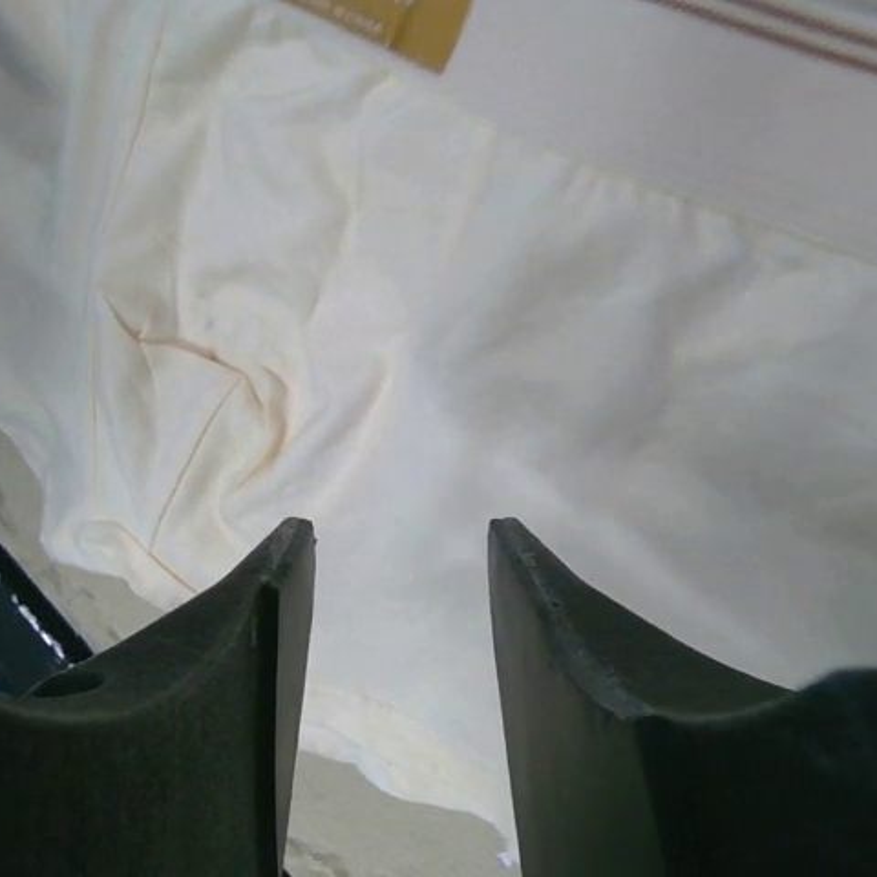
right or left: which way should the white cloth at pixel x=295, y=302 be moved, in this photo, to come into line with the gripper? Right.
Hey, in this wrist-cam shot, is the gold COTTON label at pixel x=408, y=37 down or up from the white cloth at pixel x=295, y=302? Up.
